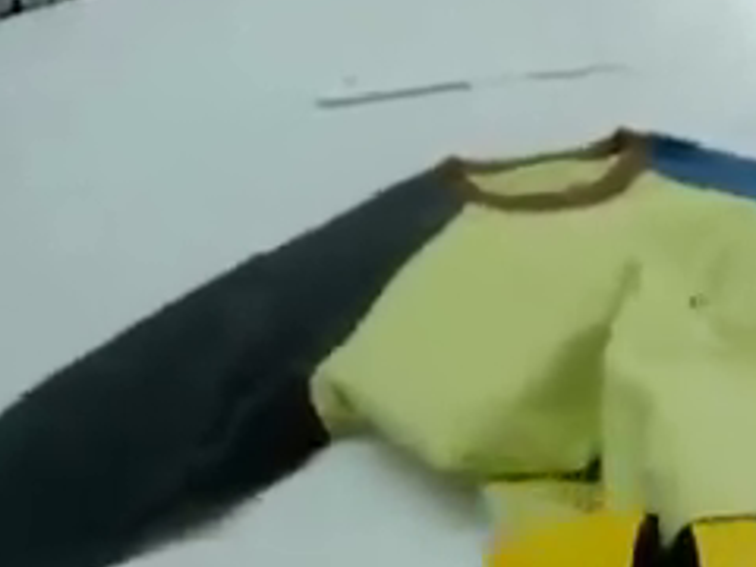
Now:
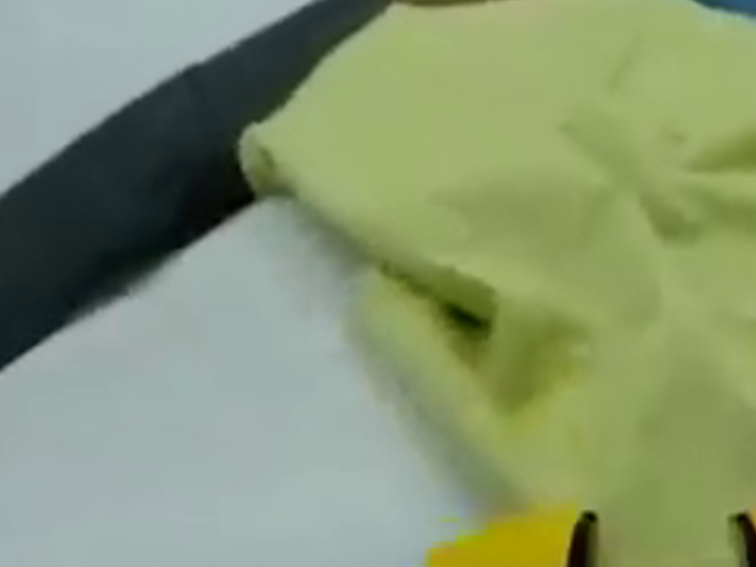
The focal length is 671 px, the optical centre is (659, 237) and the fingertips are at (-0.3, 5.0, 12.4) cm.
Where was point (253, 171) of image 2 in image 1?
[327, 413]
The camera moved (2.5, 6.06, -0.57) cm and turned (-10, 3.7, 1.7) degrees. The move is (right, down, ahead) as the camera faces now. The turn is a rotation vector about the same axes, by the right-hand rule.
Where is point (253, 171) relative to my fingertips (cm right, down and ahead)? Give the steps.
In image 1: (327, 413)
Lens distortion: too large to triangulate
Depth by eye ≈ 25.0 cm
Right of the camera ≈ -17.5 cm
Down from the camera ≈ -2.8 cm
Offset = (right, down, depth) - fingertips = (-17.5, -2.8, 25.0) - (-0.3, 5.0, 12.4) = (-17.2, -7.8, 12.6) cm
Between the fingers? no
